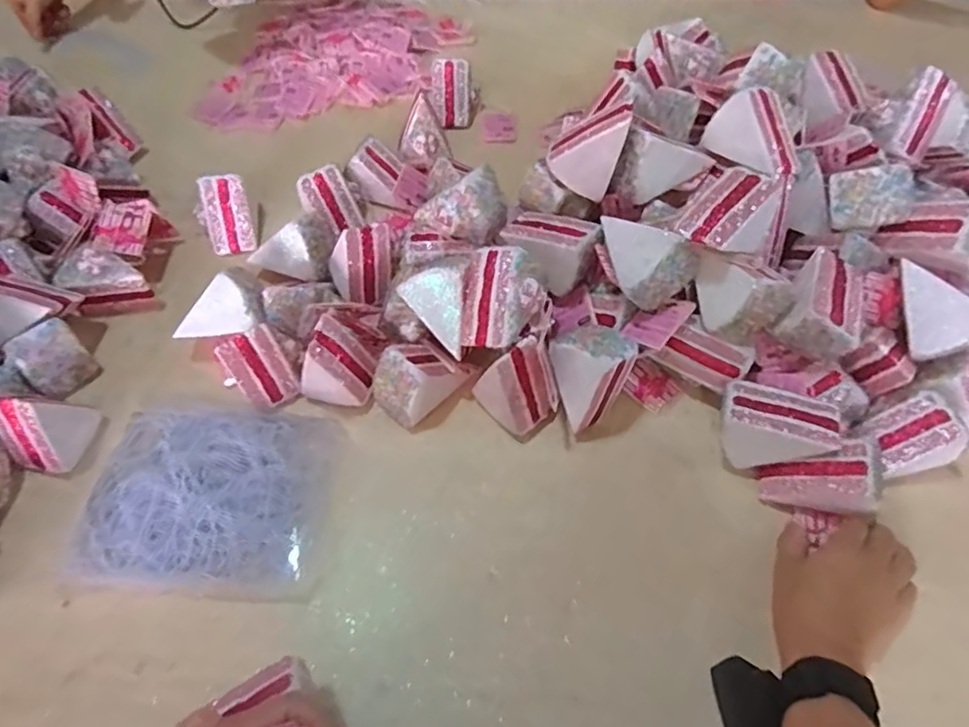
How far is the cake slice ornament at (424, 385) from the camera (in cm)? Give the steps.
Edge pixels: (400, 425), (469, 364)
Actual size ≈ 8.9 cm
Apparent size = sqrt((469 - 400)^2 + (425 - 364)^2) = 92 px
Focal length ≈ 590 px
Depth = focal length * actual size / apparent size = 590 * 8.9 / 92 = 57.1 cm
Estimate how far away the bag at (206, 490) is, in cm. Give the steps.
Edge pixels: (86, 502), (330, 502)
Actual size ≈ 21.7 cm
Apparent size = 330 - 86 = 244 px
Depth = focal length * actual size / apparent size = 590 * 21.7 / 244 = 52.5 cm
